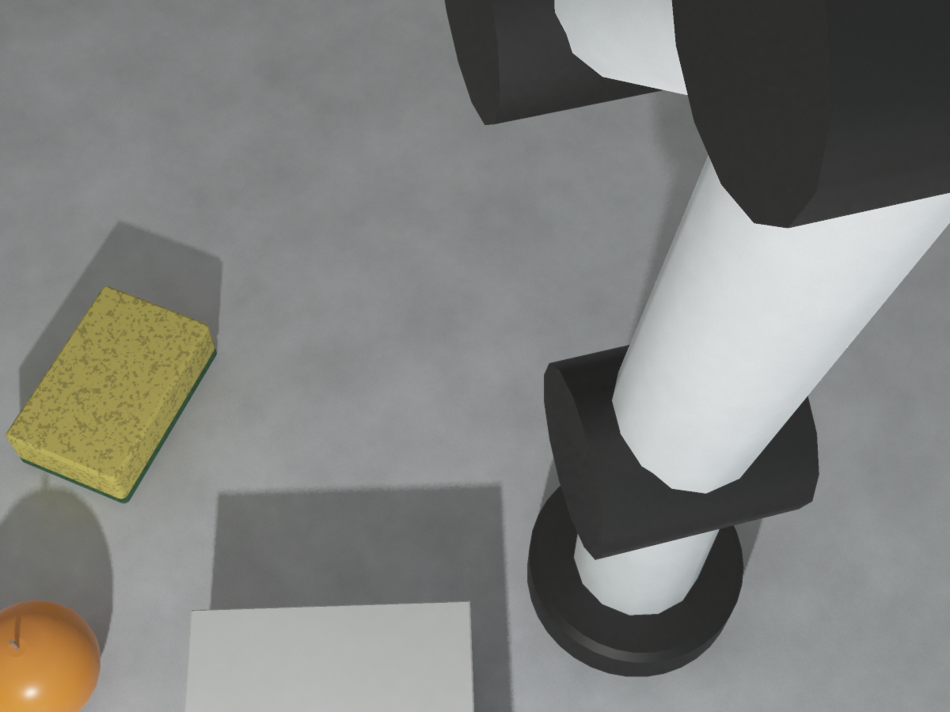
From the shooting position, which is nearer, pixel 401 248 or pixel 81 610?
pixel 81 610

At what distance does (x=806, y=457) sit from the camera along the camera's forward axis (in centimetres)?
56.9

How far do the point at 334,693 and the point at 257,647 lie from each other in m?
0.047

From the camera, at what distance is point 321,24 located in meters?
0.964

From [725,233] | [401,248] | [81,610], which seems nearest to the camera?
[725,233]

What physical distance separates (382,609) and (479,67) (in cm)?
32.8

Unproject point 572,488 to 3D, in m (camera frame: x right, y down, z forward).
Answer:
(0.044, 0.060, 0.609)

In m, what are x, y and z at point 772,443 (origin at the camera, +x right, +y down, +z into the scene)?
(0.125, 0.037, 0.563)

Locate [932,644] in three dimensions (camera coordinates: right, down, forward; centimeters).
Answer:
(25.4, 16.0, 74.4)

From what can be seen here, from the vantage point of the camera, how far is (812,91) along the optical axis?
0.265 meters

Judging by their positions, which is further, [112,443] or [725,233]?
[112,443]

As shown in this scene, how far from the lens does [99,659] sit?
0.705m

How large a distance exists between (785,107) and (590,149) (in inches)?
25.10

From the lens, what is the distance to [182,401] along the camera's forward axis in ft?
2.634

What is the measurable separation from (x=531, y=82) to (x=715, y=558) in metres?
0.369

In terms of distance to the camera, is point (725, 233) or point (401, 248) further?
point (401, 248)

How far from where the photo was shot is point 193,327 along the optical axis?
2.623ft

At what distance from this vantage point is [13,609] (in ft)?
2.274

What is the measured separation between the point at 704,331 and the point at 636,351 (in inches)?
3.02

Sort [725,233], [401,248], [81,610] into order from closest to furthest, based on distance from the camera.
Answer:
[725,233]
[81,610]
[401,248]

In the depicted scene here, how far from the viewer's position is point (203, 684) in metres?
0.674

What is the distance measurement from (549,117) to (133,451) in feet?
1.203

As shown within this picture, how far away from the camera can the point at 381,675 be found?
678mm
